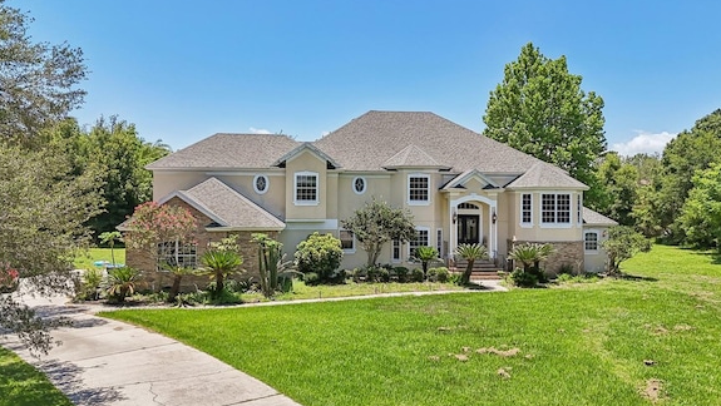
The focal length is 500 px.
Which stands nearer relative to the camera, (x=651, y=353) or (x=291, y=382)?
(x=291, y=382)

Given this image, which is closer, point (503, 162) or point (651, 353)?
point (651, 353)

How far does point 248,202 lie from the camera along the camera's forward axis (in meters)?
24.5

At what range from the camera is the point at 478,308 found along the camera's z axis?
16982 millimetres

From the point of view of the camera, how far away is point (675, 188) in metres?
47.8

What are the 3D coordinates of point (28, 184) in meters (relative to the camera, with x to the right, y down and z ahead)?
(-4.97, -0.27, 7.57)

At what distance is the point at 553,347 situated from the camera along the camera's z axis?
38.8 feet

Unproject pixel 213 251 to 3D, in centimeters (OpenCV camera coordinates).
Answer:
(-613, 202, 2095)

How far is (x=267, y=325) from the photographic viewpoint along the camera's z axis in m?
14.5

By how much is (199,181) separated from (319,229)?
6.76 meters

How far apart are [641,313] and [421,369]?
31.4ft

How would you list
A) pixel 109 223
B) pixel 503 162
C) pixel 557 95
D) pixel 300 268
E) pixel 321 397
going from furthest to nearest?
pixel 109 223 > pixel 557 95 > pixel 503 162 > pixel 300 268 > pixel 321 397

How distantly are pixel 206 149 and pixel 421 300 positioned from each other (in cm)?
1537

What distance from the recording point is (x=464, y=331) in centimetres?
1365

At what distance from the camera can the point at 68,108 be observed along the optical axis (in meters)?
13.5

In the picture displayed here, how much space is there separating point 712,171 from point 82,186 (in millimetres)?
44110

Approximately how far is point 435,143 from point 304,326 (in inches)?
707

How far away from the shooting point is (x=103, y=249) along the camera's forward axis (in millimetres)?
46151

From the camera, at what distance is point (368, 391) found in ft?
29.5

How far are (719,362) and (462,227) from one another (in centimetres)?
1753

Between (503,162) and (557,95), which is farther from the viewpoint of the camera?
(557,95)

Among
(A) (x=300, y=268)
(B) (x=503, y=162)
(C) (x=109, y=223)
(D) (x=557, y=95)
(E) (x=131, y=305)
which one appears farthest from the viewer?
(C) (x=109, y=223)

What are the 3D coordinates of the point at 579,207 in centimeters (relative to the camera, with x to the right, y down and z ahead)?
(1165, 23, 2594)
